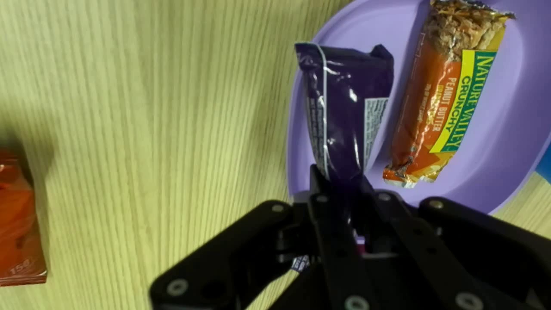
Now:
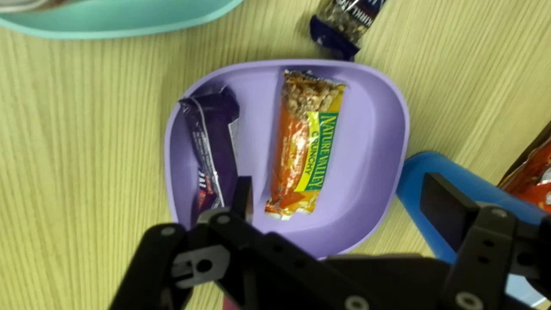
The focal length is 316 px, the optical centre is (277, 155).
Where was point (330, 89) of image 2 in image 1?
[492, 22]
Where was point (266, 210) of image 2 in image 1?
[384, 177]
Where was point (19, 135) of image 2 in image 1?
[117, 89]
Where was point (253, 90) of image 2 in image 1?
[388, 27]
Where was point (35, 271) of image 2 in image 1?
[125, 244]
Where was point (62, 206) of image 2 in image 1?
[157, 173]
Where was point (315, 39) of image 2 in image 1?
out of view
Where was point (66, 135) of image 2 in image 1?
[168, 88]
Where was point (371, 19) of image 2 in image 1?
out of view
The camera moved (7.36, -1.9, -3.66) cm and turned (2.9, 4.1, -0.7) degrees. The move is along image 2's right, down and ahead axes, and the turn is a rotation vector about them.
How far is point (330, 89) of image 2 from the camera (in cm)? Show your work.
Match in image 1: (492, 22)
Lens distortion: small
Without the rotation = (492, 22) rotated by (-2.9, -4.1, 0.7) degrees = (458, 48)
Parallax in x = 458 - 330 = 128 px
Pixels from centre = 458 - 277 = 181 px
Depth = (focal length · move right - pixels from centre · move ahead) / parallax = (316 · 7.36 - 181 · (-3.66)) / 128 = (2325.76 - (-662.46)) / 128 = 2988.22 / 128 = 23.3 cm
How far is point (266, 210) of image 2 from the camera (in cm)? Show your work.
Match in image 1: (384, 177)
Lens distortion: small
Without the rotation = (384, 177) rotated by (-2.9, -4.1, 0.7) degrees = (359, 194)
Parallax in x = 359 - 266 = 93 px
Pixels from centre = 359 - 277 = 82 px
Depth = (focal length · move right - pixels from centre · move ahead) / parallax = (316 · 7.36 - 82 · (-3.66)) / 93 = (2325.76 - (-300.12)) / 93 = 2625.88 / 93 = 28.2 cm
